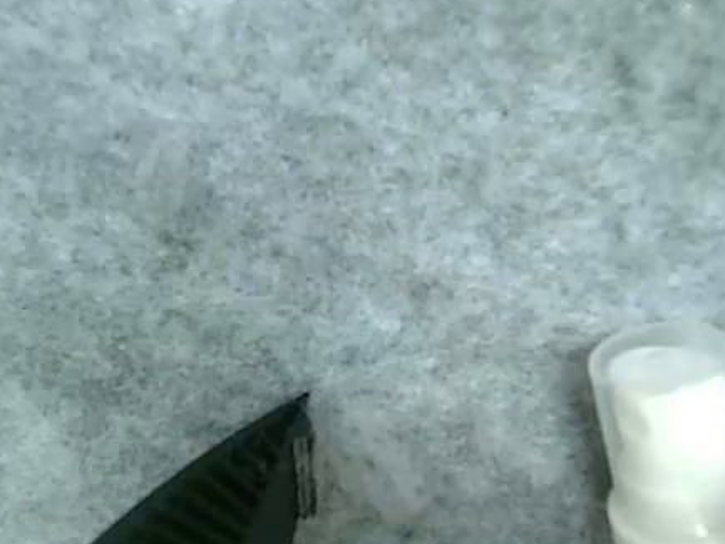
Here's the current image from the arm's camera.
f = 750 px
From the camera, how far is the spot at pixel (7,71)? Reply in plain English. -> The depth is 95 millimeters.
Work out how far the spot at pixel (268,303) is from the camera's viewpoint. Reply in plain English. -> Approximately 107 millimeters.
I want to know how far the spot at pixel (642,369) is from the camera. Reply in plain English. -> About 98 millimeters from the camera.
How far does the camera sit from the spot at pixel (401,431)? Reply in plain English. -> Close to 116 millimeters.
